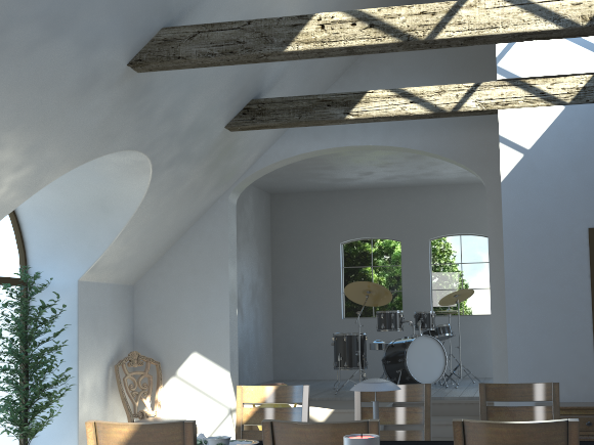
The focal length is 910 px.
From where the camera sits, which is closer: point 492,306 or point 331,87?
point 492,306

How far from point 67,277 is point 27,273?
28.3 inches

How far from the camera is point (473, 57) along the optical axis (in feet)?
28.7

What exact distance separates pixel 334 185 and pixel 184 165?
595 centimetres

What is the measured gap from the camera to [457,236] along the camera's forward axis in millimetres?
13828

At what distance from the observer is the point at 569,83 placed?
727cm

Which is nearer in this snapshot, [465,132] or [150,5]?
[150,5]

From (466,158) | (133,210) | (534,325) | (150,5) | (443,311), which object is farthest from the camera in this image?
(443,311)

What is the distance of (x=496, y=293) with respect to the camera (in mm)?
8463

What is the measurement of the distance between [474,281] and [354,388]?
966cm

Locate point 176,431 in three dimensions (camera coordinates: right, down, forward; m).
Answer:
(-0.48, 0.83, 3.63)

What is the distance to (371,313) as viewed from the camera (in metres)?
14.0

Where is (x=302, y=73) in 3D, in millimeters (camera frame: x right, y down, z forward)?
(55, -1356, 8296)

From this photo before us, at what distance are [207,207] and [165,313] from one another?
1.16m

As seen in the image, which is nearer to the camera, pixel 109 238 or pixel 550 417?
pixel 550 417

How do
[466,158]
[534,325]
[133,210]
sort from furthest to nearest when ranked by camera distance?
[466,158] > [133,210] > [534,325]

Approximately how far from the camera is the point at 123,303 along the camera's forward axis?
911 cm

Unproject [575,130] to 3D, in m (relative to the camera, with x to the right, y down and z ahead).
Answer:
(2.23, -0.74, 7.21)

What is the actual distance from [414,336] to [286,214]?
369cm

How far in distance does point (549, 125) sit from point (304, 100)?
2.06m

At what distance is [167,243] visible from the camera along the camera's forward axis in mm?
9157

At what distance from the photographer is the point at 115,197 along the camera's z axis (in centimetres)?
793

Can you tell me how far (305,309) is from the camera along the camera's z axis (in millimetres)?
14192
